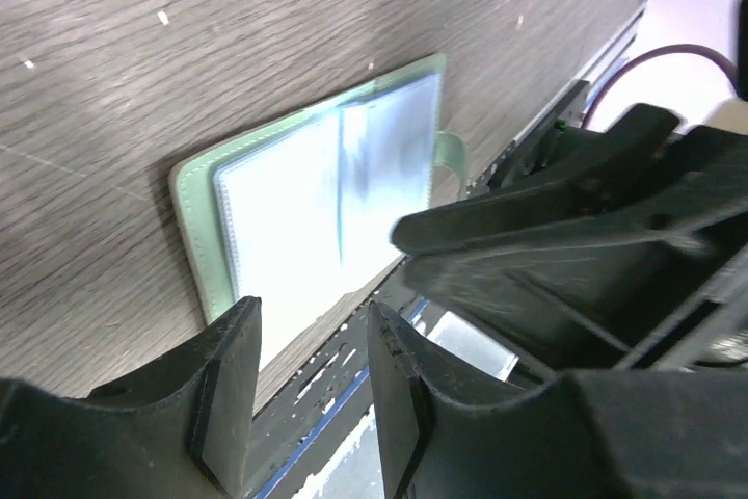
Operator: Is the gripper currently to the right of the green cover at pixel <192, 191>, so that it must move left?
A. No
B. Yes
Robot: B.
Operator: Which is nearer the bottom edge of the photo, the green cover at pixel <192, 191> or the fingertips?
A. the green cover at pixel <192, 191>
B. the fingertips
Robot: B.
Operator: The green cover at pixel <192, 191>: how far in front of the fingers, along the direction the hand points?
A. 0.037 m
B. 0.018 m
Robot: B.
